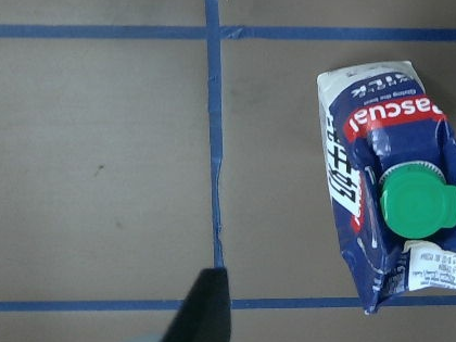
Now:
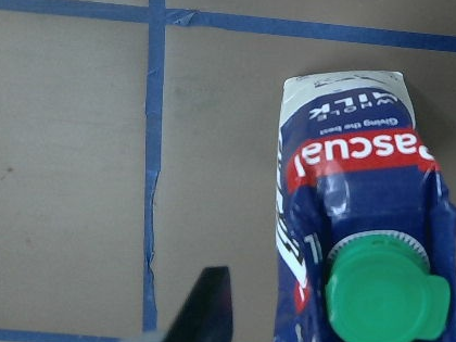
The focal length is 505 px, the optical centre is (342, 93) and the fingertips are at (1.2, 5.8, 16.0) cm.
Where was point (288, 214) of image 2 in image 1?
[351, 155]
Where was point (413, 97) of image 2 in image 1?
[422, 79]
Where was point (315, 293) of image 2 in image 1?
[374, 204]
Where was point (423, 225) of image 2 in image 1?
[440, 155]
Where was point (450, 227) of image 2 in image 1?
out of view
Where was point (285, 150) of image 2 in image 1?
[336, 119]
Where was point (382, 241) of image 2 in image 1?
[413, 167]
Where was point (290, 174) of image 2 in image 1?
[348, 131]
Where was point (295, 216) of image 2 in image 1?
[356, 155]
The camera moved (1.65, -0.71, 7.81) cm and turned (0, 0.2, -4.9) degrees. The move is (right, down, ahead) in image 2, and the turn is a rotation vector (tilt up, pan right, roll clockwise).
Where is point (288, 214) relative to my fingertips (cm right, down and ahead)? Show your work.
Same point in image 1: (351, 155)
Lens distortion: small
Without the rotation = (351, 155) rotated by (0, -0.2, 4.9) degrees = (344, 155)
Shift in y = 155 - 214 = -59 px
Pixels from centre = 155 - 93 = 62 px
Depth = (focal length × move down - pixels from centre × move ahead) / shift = (505 × (-0.71) - 62 × 7.81) / (-59) = (-358.55 - 484.22) / (-59) = -842.77 / (-59) = 14.3 cm
Right of the camera = (x - centre x) × depth / focal length = (288 - 342) × 14.3 / 505 = -1.5 cm
Down from the camera = (y - centre y) × depth / focal length = (214 - 93) × 14.3 / 505 = 3.4 cm
Offset = (right, down, depth) - fingertips = (-1.5, 3.4, 14.3) - (1.2, 5.8, 16.0) = (-2.7, -2.4, -1.7) cm
Between the fingers? no
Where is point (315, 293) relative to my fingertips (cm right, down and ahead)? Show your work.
Same point in image 1: (374, 204)
Lens distortion: small
Without the rotation = (374, 204) rotated by (0, -0.2, 4.9) degrees = (363, 206)
Shift in y = 206 - 293 = -87 px
Pixels from centre = 206 - 93 = 113 px
Depth = (focal length × move down - pixels from centre × move ahead) / shift = (505 × (-0.71) - 113 × 7.81) / (-87) = (-358.55 - 882.53) / (-87) = -1241.08 / (-87) = 14.3 cm
Right of the camera = (x - centre x) × depth / focal length = (315 - 342) × 14.3 / 505 = -0.8 cm
Down from the camera = (y - centre y) × depth / focal length = (293 - 93) × 14.3 / 505 = 5.7 cm
Offset = (right, down, depth) - fingertips = (-0.8, 5.7, 14.3) - (1.2, 5.8, 16.0) = (-2.0, -0.1, -1.7) cm
Between the fingers? yes
